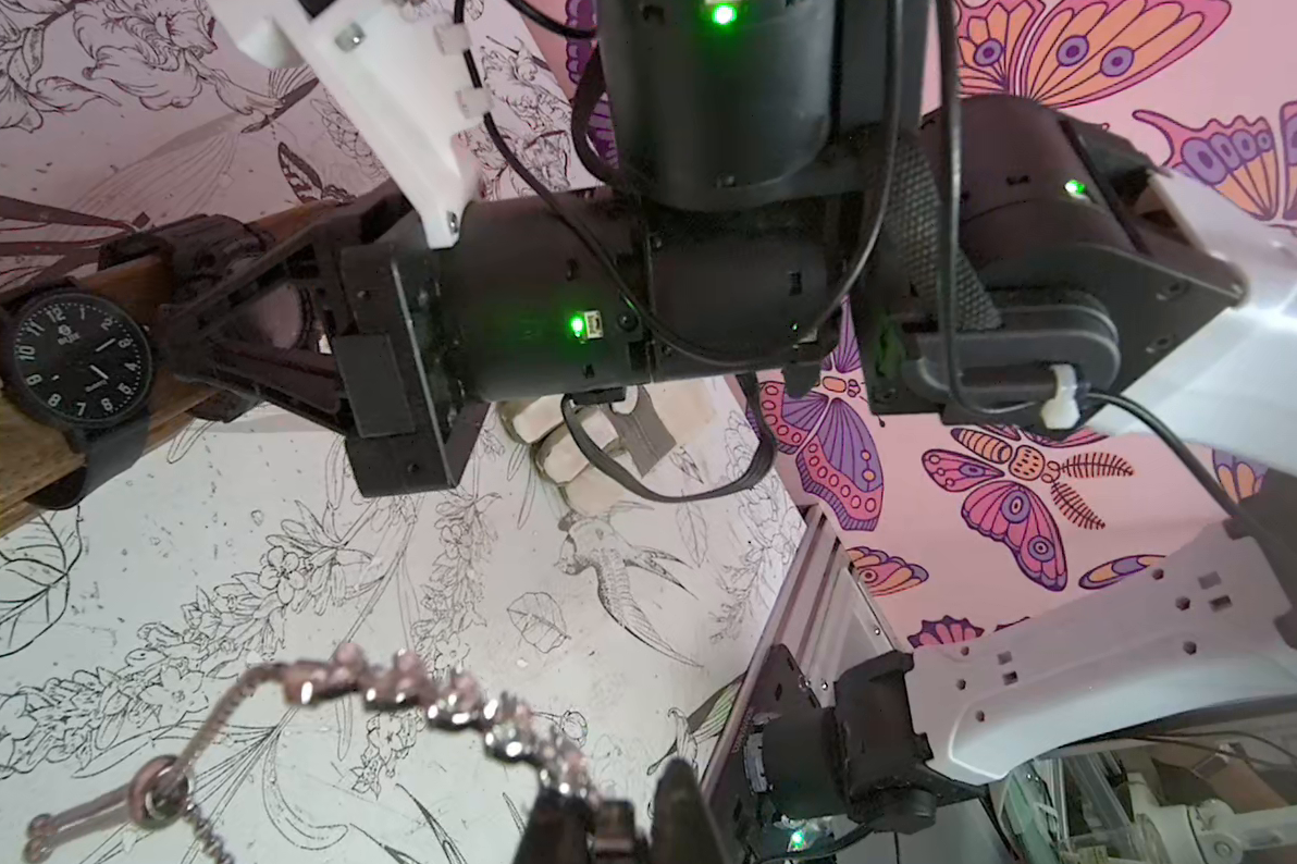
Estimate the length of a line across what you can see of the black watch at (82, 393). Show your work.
Real size ≈ 5.9 cm
Endpoints: (57, 284), (103, 483)
Apparent size = √((103 - 57)² + (483 - 284)²) = 204 px
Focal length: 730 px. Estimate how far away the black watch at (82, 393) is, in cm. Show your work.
Depth = focal length · real size / apparent size = 730 · 5.9 / 204 = 21.1 cm
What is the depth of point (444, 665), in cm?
37.7
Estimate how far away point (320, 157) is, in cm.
44.7
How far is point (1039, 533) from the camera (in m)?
0.70
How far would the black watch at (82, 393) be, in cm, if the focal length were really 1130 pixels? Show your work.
Depth = focal length · real size / apparent size = 1130 · 5.9 / 204 = 32.7 cm
